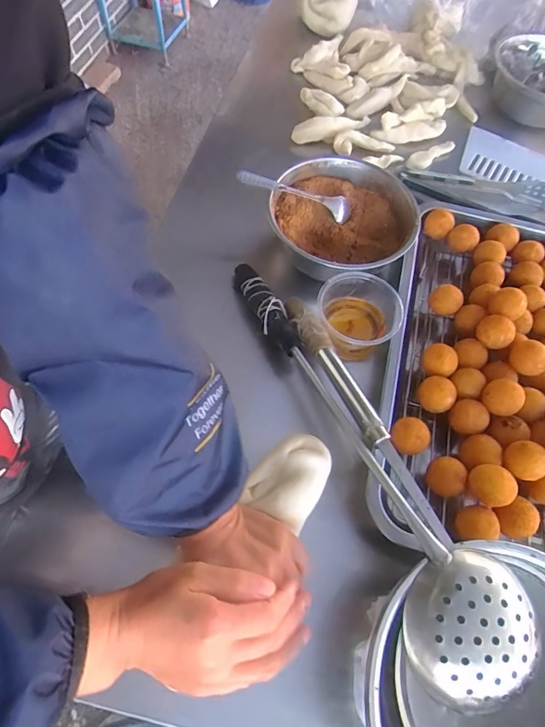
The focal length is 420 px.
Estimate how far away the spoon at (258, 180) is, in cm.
53.3
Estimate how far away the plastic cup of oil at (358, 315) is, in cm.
49.9
